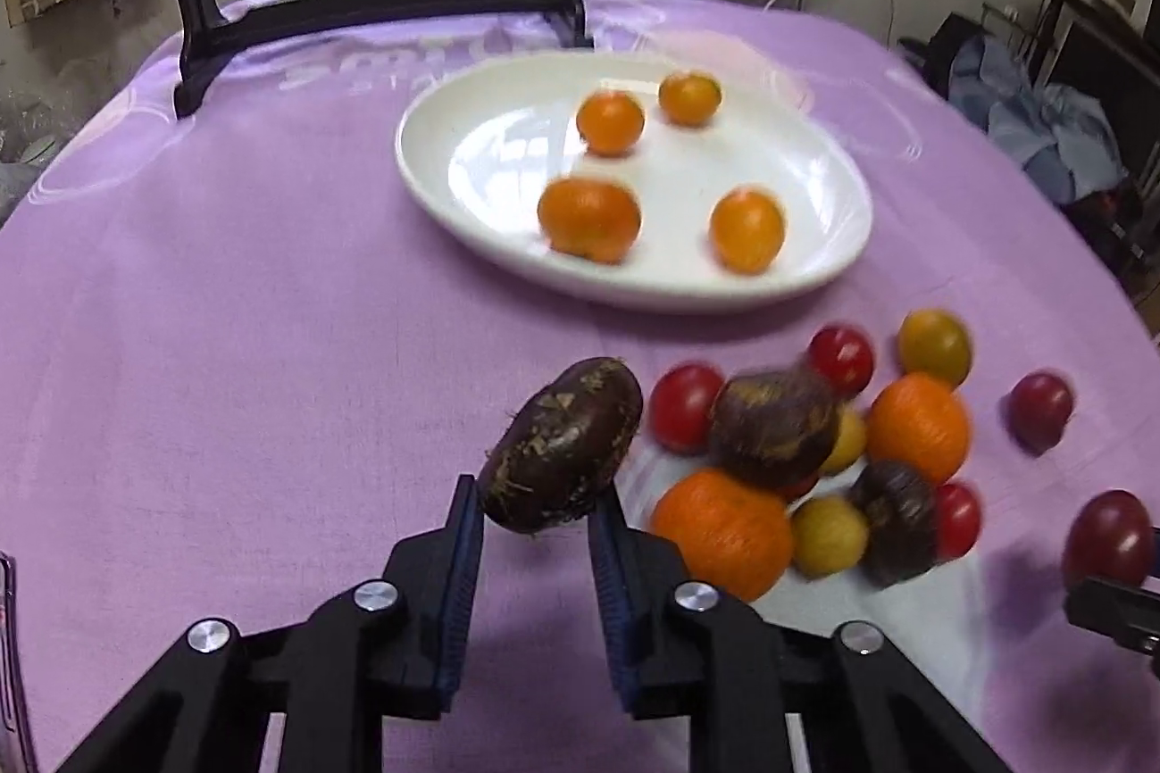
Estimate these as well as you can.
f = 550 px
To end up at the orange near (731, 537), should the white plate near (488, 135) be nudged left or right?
right

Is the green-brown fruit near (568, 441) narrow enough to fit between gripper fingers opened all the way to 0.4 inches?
no

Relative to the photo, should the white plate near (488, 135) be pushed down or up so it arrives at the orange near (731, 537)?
down

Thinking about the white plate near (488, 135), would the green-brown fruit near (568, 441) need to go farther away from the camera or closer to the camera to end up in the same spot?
farther

